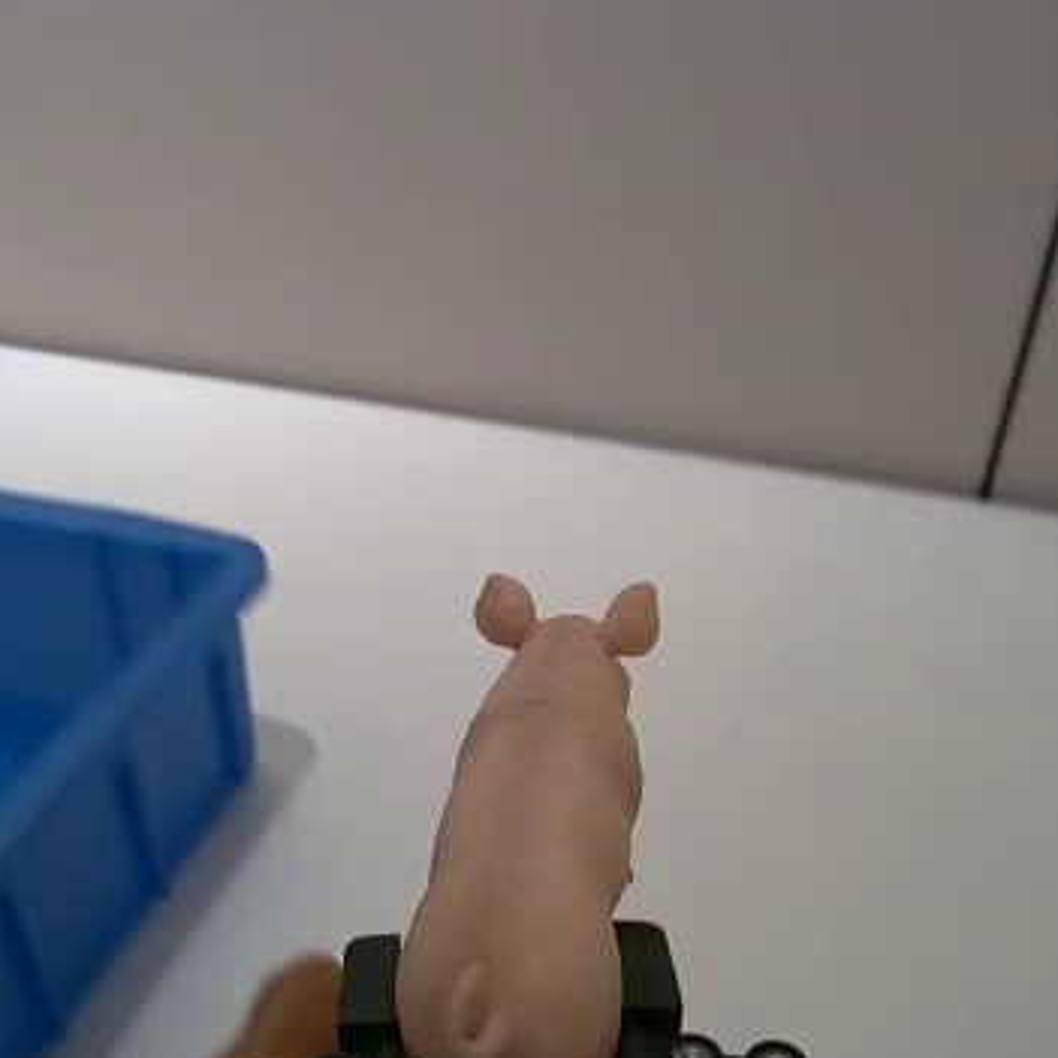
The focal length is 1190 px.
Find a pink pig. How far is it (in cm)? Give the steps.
Position in the image: (513, 975)
Endpoints: (431, 871), (623, 889)
Apparent span = sqrt((623 - 431)**2 + (889 - 871)**2) = 193 px
True span ~ 2.7 cm
Distance = focal length * true span / apparent span = 1190 * 2.7 / 193 = 16.6 cm
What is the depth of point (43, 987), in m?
0.266
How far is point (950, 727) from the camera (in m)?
0.374
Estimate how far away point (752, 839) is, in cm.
33.6
